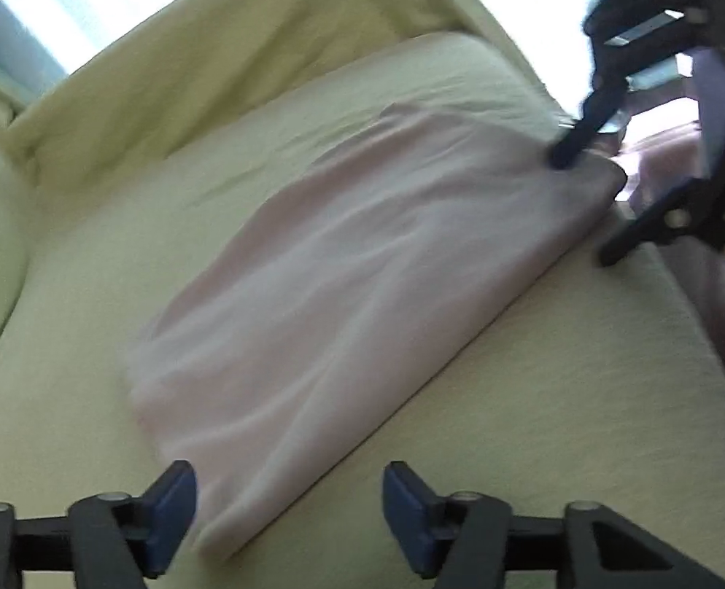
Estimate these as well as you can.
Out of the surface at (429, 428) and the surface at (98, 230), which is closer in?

The surface at (429, 428)

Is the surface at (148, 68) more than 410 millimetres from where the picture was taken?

Yes

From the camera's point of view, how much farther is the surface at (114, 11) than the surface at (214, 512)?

482 millimetres

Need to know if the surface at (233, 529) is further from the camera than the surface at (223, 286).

No

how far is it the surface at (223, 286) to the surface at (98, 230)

345 millimetres

